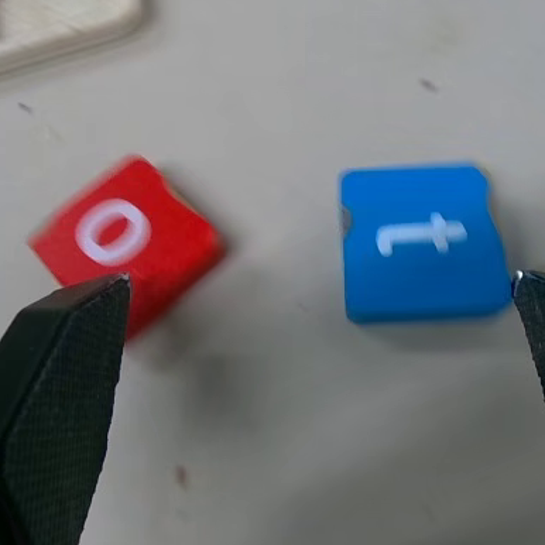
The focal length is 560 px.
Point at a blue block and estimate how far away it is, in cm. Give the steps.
Position in the image: (422, 244)
Endpoints: (344, 247), (500, 238)
Size in pixels = sqrt((500 - 344)^2 + (247 - 238)^2) = 156 px
Real size: about 3.0 cm
Depth = focal length * real size / size in pixels = 560 * 3.0 / 156 = 10.8 cm
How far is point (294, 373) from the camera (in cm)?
11.5
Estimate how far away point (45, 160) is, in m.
0.15
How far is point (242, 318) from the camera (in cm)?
12.2
